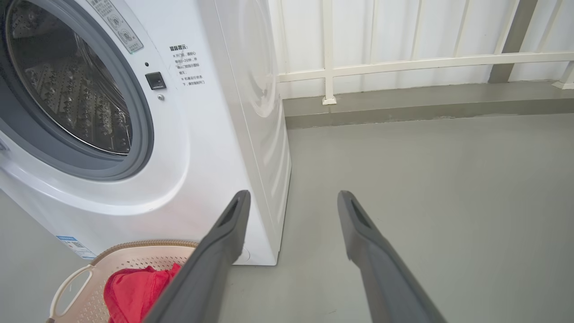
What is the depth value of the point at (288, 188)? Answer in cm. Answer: That's 74.9 centimeters.
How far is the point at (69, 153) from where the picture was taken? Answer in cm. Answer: 43.7 centimeters from the camera.
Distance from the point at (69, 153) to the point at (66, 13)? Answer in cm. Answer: It comes to 29.9 centimeters.
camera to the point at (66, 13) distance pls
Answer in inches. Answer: 10.1 inches, roughly.
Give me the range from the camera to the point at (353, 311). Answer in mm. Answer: About 438 millimeters.
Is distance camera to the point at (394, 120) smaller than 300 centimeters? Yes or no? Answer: yes
